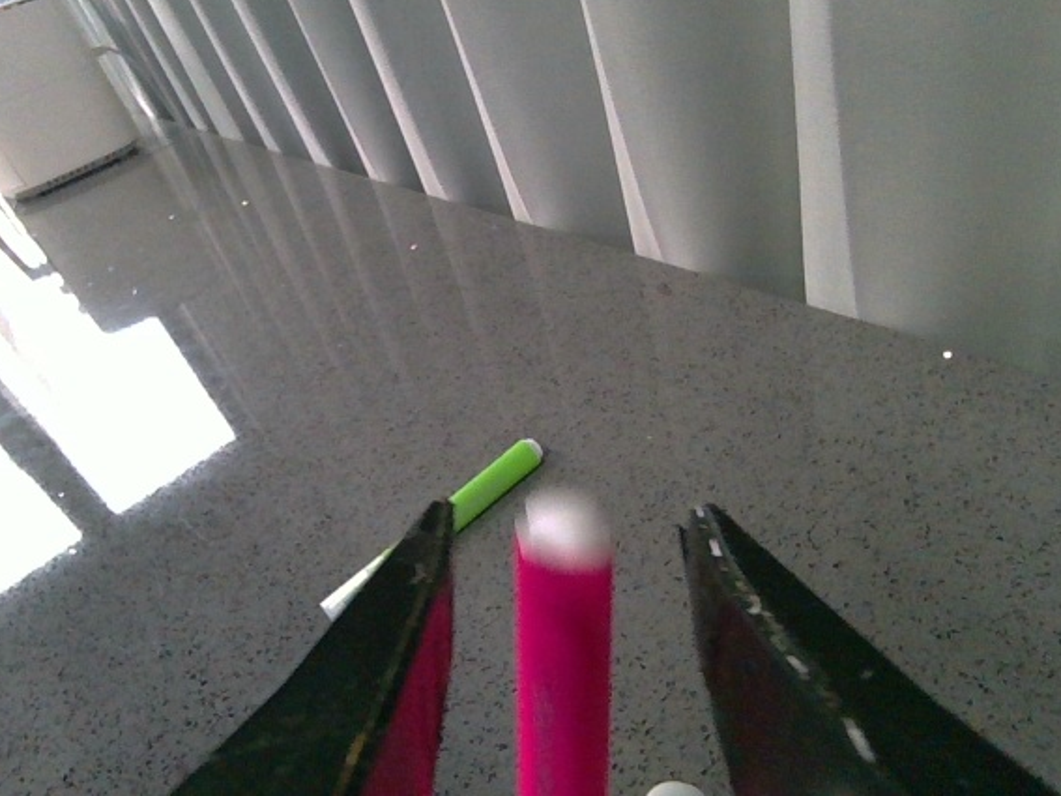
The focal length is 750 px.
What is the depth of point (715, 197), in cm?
47.8
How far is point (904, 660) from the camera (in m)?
0.259
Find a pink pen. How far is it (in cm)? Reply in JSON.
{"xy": [566, 658], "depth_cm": 10.6}
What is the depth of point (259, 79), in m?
1.029
